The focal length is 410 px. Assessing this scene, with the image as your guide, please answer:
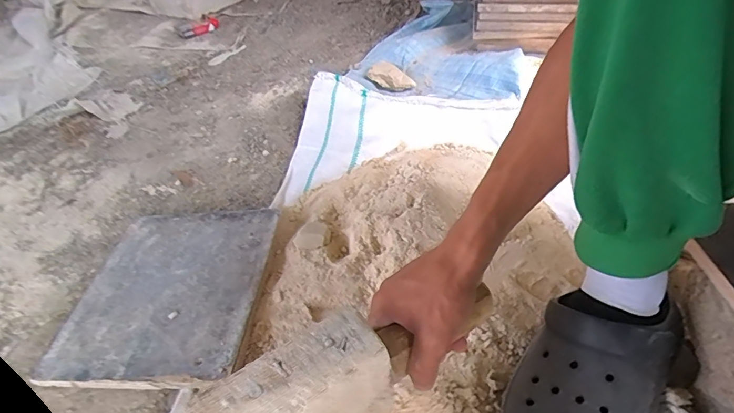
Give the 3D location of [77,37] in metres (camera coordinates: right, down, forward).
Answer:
(-0.716, -0.417, 1.017)

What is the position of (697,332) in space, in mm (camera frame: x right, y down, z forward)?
(314, 120, 392)

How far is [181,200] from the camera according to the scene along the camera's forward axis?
0.663 metres

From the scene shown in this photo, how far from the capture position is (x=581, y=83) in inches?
9.89

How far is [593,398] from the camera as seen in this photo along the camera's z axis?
34.3 centimetres

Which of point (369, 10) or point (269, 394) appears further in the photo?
point (369, 10)

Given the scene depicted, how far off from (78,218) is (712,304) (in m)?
0.796

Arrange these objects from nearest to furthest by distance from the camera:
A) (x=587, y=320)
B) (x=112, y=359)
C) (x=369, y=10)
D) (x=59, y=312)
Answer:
(x=587, y=320) → (x=112, y=359) → (x=59, y=312) → (x=369, y=10)

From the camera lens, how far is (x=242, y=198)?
0.657 m

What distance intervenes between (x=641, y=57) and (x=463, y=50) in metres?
0.748

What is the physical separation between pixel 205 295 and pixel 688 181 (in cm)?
47.4

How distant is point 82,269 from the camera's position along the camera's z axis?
1.853ft

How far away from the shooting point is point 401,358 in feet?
1.056

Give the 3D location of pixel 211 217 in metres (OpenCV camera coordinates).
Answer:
(-0.221, 0.016, 0.585)

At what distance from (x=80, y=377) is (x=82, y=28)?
96.8 cm

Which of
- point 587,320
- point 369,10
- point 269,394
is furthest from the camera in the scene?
point 369,10

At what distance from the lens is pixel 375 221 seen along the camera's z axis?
531mm

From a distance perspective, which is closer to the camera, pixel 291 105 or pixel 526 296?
pixel 526 296

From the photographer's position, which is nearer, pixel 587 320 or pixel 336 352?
pixel 336 352

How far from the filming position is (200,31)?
1.062 m

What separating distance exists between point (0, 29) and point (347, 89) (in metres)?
0.921

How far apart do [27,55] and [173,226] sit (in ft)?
2.164

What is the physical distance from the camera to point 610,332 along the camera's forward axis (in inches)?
14.02
